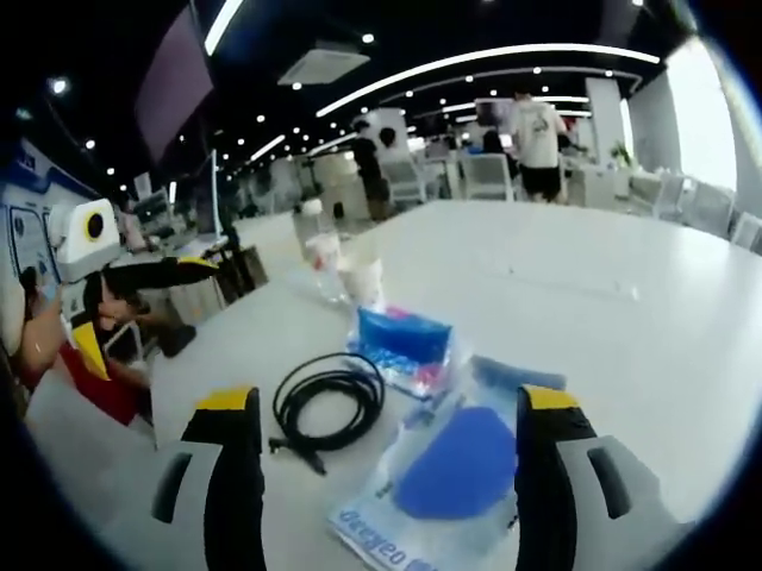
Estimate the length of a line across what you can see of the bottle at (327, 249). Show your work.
True size: about 5.6 cm
Edge pixels: (307, 254), (340, 247)
Size in pixels = sqrt((340 - 307)^2 + (254 - 247)^2) = 34 px
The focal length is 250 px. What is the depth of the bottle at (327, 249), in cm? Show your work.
Distance = focal length * true size / size in pixels = 250 * 5.6 / 34 = 41.2 cm
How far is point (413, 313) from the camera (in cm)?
36.1
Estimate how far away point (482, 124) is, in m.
2.433
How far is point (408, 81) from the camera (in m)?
3.809
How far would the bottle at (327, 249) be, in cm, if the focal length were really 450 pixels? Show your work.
Distance = focal length * true size / size in pixels = 450 * 5.6 / 34 = 74.1 cm
